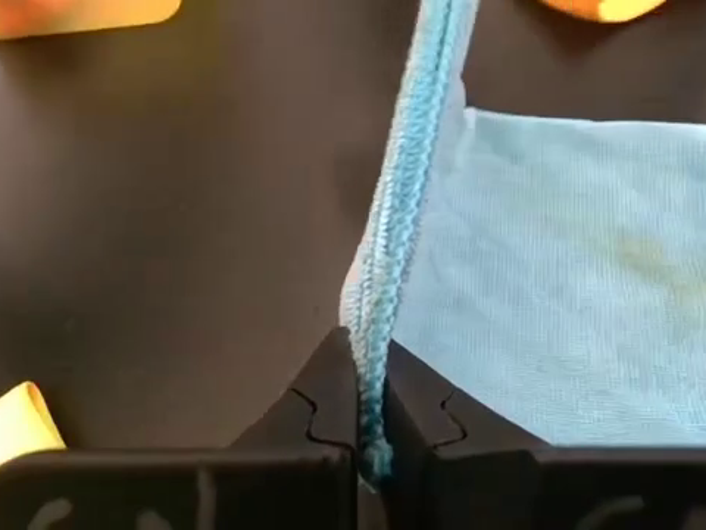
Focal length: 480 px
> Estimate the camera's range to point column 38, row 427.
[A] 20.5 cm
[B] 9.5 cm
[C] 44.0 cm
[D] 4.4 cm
A
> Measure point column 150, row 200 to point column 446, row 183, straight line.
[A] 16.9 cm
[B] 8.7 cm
A
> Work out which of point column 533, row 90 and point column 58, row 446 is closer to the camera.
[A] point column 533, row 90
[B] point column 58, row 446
B
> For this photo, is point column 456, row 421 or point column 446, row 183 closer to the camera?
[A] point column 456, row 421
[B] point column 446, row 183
A
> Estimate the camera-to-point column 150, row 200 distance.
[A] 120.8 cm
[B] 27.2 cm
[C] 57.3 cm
B
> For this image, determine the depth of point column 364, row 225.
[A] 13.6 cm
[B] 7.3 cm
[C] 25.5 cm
C
